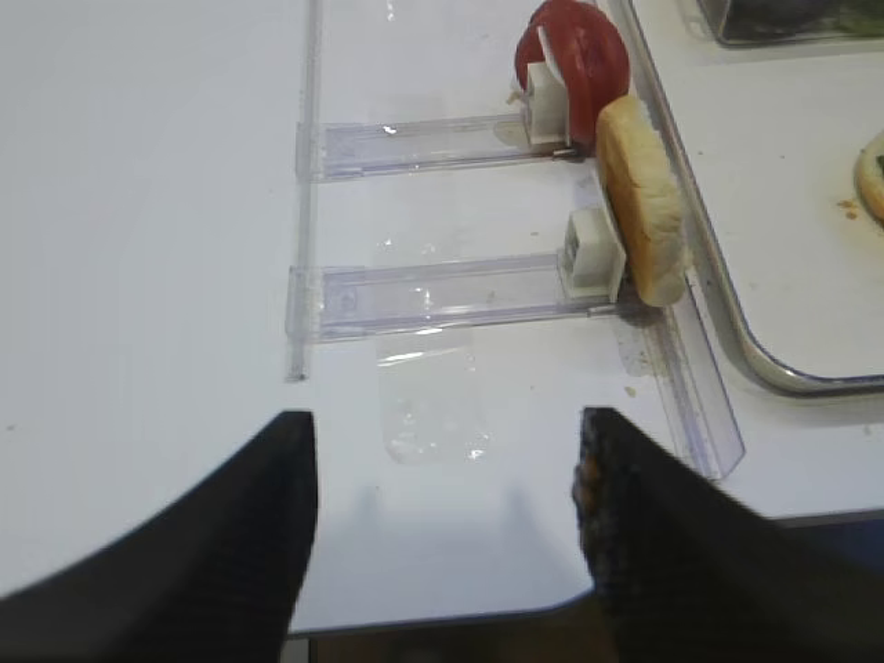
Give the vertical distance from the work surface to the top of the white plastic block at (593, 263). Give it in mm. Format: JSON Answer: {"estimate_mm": 46}
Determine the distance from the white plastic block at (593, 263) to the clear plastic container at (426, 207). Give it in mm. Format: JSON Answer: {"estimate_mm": 102}
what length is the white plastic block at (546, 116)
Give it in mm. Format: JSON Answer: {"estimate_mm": 43}
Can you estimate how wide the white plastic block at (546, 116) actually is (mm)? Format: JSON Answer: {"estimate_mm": 20}
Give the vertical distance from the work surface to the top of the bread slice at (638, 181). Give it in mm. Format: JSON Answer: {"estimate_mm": 87}
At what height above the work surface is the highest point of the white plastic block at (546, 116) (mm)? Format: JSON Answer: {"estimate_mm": 45}
